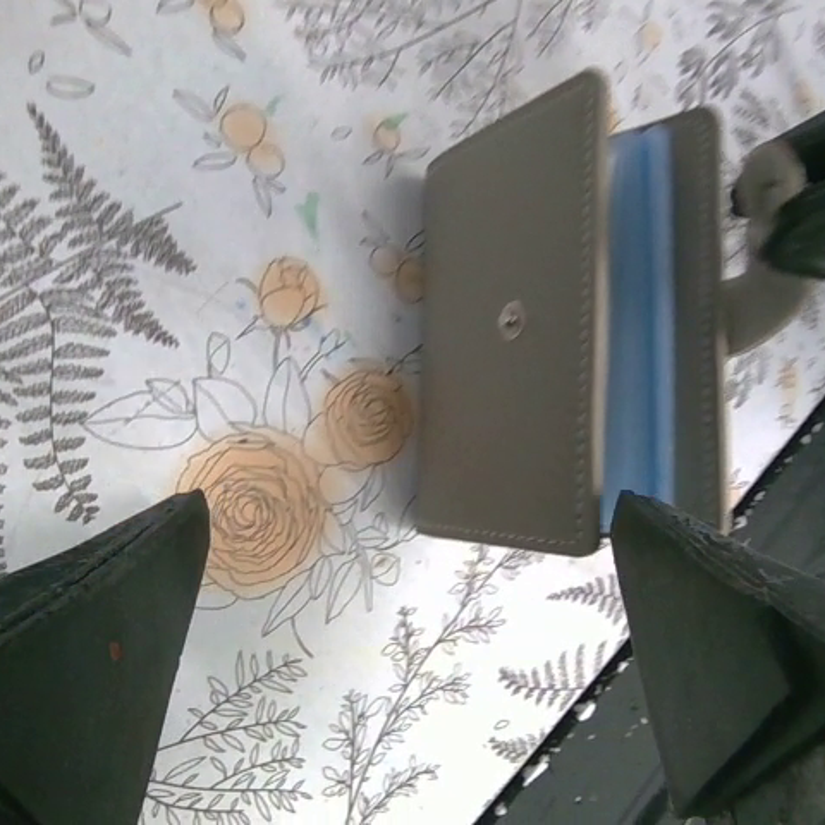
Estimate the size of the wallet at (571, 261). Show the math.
Real size: about 10.5 cm
Endpoints: (571, 79), (571, 554)
Size in pixels = 554 - 79 = 475 px
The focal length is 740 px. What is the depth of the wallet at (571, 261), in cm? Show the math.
Depth = focal length * real size / size in pixels = 740 * 10.5 / 475 = 16.4 cm
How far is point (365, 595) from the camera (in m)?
0.200
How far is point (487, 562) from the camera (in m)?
0.222
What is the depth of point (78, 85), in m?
0.170
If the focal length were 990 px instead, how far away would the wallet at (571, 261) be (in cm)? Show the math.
Depth = focal length * real size / size in pixels = 990 * 10.5 / 475 = 21.9 cm
